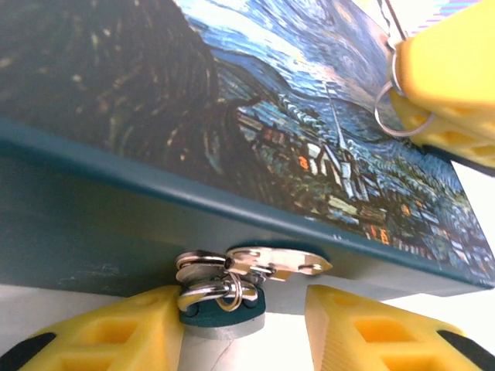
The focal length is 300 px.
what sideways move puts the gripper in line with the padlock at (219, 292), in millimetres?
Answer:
7 mm left
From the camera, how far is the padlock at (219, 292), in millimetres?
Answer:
around 72 mm
